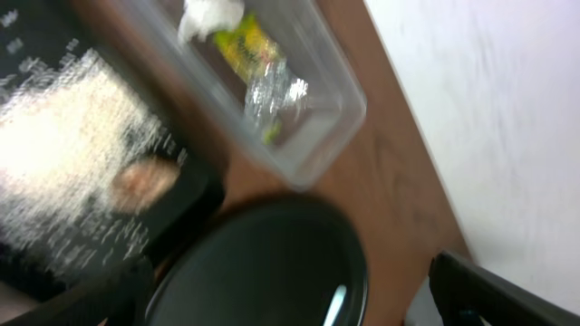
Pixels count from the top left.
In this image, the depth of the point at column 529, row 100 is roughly 39 centimetres.
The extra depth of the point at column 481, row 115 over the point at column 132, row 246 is 15 centimetres.
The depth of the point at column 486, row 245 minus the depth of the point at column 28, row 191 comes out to 44 centimetres.
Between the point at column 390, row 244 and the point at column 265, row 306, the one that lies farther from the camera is the point at column 390, row 244.
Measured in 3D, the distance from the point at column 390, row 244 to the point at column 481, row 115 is 27 centimetres.
